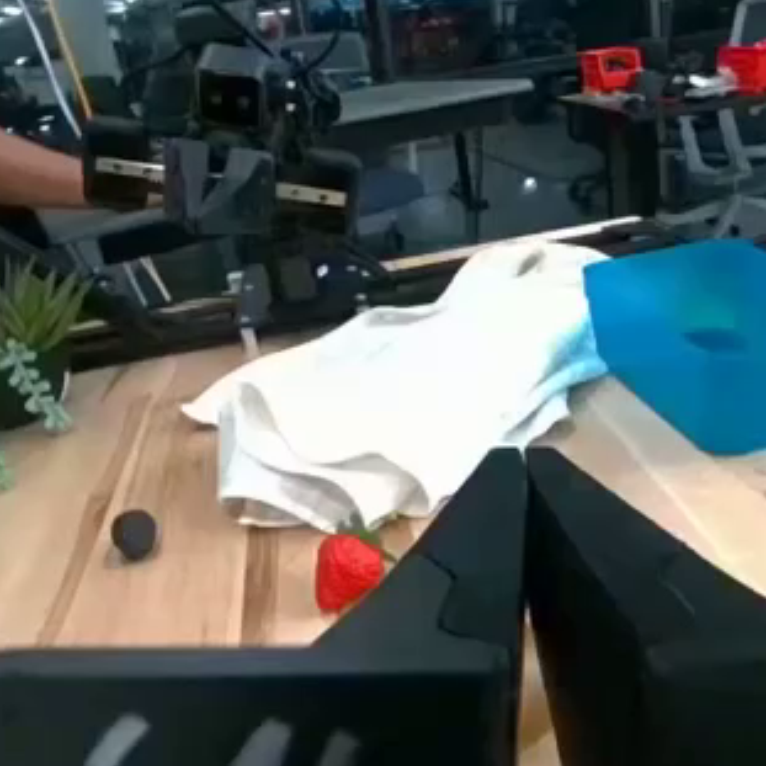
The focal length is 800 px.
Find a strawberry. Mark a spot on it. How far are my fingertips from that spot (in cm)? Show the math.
Where the fingertips would meet: at (531, 477), depth ~ 10.9 cm
Strawberry: at (353, 555), depth ~ 36.8 cm
Forward = object depth - fingertip depth = 36.8 - 10.9 = 25.9 cm
Right of the fingertips ~ -5.7 cm
Down from the fingertips ~ 8.0 cm
Straight-line distance = sqrt(forward**2 + right**2 + down**2) = sqrt(25.9**2 + (-5.7)**2 + 8.0**2) = 27.7 cm
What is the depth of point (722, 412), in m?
0.434
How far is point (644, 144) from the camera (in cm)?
317.6
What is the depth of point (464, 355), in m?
0.571
